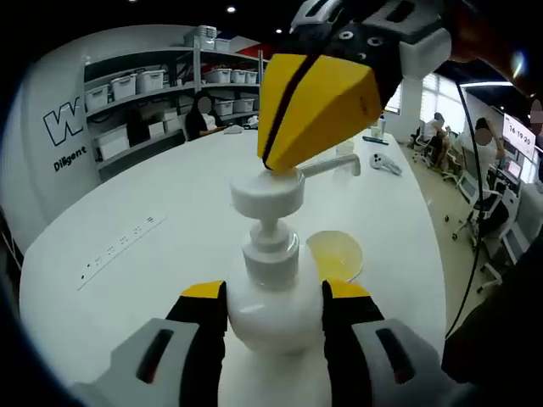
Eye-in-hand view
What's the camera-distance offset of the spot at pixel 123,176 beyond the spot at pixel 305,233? 29.2 centimeters
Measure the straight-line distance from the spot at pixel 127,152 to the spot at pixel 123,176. 134.4 centimeters
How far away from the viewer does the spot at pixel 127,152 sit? 144.6 centimeters
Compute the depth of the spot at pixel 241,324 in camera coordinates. 8.4 centimeters
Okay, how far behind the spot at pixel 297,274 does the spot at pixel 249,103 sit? 294.1 centimeters
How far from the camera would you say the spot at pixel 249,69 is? 293.9 centimeters
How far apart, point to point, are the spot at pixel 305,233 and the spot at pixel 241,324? 24.9 centimeters
